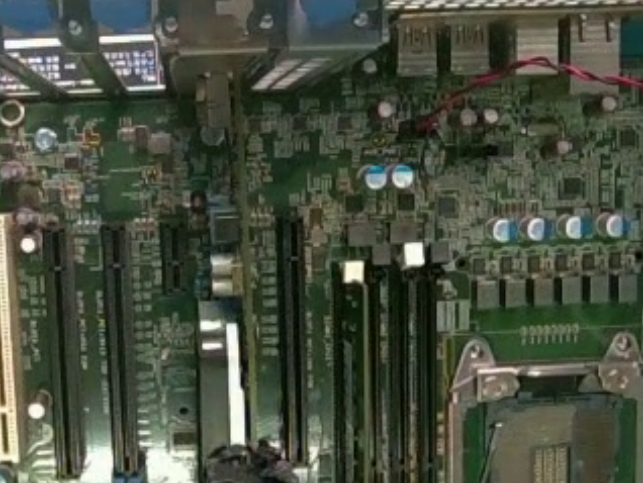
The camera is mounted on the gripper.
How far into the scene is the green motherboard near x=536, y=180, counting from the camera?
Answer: 300 mm
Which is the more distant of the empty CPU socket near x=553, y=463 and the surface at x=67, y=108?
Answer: the empty CPU socket near x=553, y=463
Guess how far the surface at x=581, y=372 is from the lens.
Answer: 304 mm
